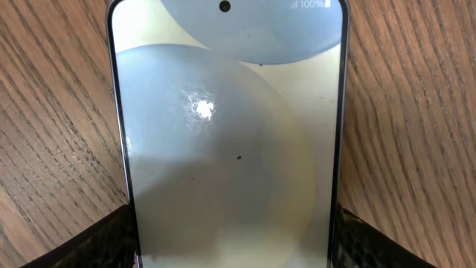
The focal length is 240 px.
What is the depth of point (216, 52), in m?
0.075
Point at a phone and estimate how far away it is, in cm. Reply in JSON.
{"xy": [228, 66], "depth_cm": 7.5}
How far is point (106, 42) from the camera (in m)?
0.086
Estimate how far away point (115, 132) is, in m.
0.094
